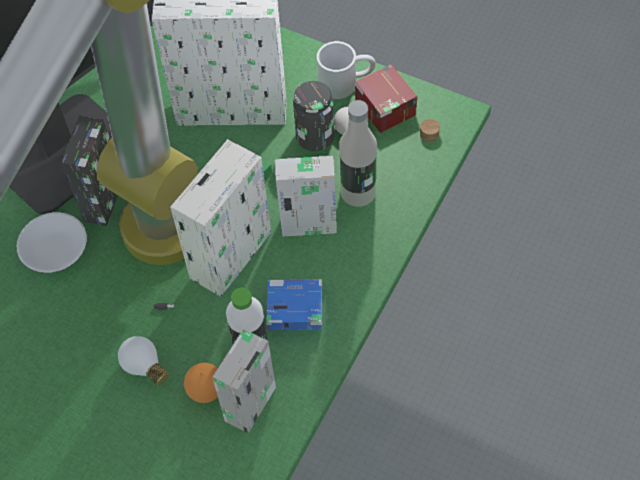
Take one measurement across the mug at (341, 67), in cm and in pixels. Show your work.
True size ≈ 8.5 cm
Edge pixels: (320, 48), (355, 80)
Apparent size = sqrt((355 - 320)^2 + (80 - 48)^2) = 47 px
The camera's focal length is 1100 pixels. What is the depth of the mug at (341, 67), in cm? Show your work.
Distance = focal length * true size / apparent size = 1100 * 8.5 / 47 = 198.9 cm
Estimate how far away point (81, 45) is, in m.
1.318
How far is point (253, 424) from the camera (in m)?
1.666
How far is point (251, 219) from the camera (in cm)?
173.9
